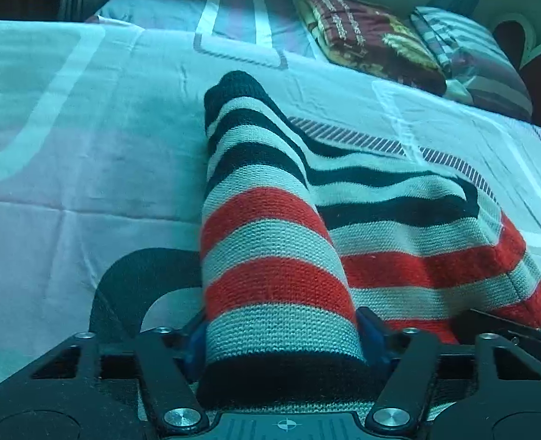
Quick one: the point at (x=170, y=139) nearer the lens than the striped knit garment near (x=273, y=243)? no
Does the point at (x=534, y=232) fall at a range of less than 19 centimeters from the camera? no
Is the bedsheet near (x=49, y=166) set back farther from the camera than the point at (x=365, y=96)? no
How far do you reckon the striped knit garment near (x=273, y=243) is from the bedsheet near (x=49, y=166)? 172 millimeters
